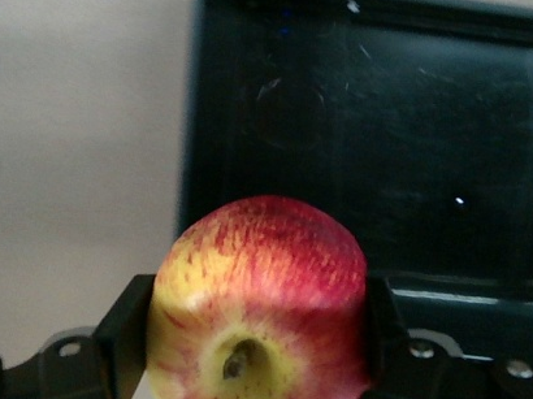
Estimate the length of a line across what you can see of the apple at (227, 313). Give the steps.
Actual size ≈ 5.7 cm
Endpoints: (150, 313), (363, 313)
Size in the image = 363 − 150 = 213 px
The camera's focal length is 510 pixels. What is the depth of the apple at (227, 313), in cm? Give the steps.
Distance from the camera = focal length × actual size / size in the image = 510 × 5.7 / 213 = 13.6 cm
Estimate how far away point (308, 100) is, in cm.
30.8
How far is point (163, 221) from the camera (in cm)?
32.9
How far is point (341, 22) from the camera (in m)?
0.298
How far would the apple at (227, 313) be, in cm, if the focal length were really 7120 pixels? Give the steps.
Distance from the camera = focal length × actual size / size in the image = 7120 × 5.7 / 213 = 190.5 cm
